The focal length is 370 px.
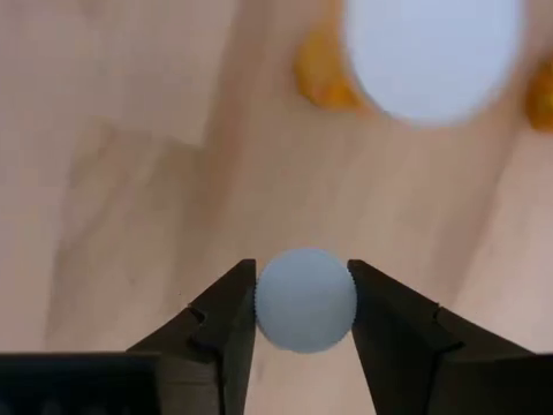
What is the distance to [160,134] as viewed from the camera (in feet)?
0.482

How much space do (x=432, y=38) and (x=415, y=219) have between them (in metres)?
0.101

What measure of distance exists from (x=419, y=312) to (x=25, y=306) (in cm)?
15.7

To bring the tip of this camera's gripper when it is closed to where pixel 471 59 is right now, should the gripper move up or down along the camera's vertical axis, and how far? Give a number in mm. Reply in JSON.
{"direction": "up", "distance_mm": 57}

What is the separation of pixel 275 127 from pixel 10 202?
108 millimetres

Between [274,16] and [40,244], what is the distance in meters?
0.130

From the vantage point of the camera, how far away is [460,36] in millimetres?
92

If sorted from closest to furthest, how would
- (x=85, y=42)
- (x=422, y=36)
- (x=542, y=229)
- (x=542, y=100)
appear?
(x=422, y=36), (x=85, y=42), (x=542, y=100), (x=542, y=229)

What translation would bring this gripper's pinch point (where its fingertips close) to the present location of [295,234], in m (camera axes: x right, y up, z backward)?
(-0.001, 0.007, -0.058)

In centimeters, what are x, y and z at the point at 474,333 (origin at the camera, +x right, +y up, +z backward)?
(3.4, -2.2, -6.4)

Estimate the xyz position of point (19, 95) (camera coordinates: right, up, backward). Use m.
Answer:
(-0.094, 0.041, -0.135)

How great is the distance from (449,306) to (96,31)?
0.201 metres

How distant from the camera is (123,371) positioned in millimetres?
34

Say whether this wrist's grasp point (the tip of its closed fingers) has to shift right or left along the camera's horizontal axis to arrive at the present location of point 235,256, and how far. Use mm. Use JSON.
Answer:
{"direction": "left", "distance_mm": 28}

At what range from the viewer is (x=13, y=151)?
139 millimetres

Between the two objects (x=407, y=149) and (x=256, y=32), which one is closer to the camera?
(x=256, y=32)

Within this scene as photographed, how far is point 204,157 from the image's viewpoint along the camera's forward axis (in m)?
0.152

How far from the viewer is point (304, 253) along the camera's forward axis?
0.093m

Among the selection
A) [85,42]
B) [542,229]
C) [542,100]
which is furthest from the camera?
[542,229]

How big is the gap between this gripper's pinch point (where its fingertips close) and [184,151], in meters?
0.075

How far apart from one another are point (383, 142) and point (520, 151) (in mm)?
70

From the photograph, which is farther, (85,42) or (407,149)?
(407,149)

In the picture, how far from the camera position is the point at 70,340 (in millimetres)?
160

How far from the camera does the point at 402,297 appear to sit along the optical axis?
0.259ft

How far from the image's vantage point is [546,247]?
7.60 inches

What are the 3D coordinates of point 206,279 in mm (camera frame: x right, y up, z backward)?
(-31, -32, -165)
